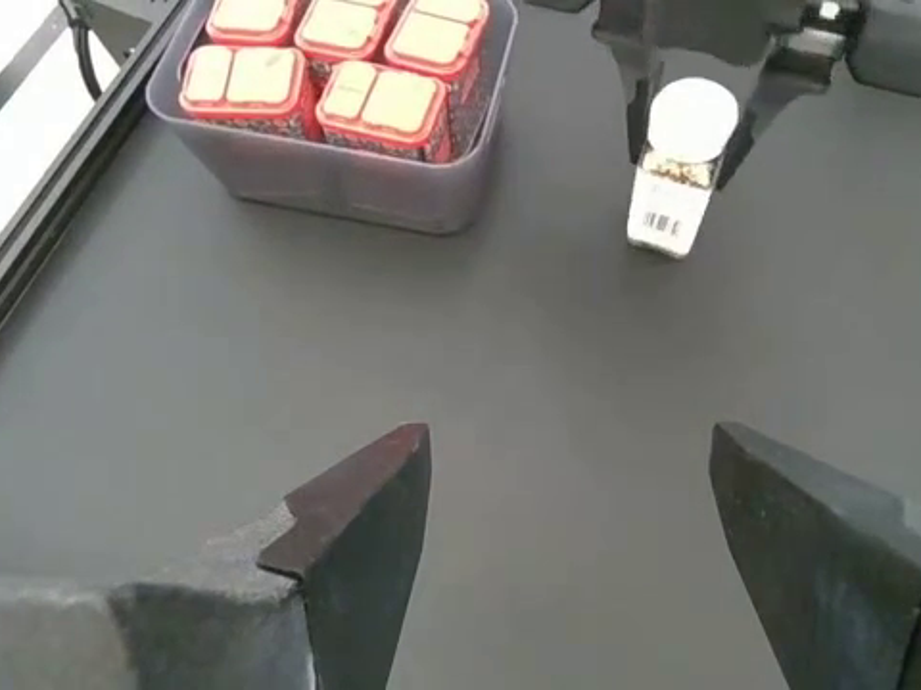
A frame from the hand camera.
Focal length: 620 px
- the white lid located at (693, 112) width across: 4.1 centimeters
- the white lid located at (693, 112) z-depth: 31.4 centimeters
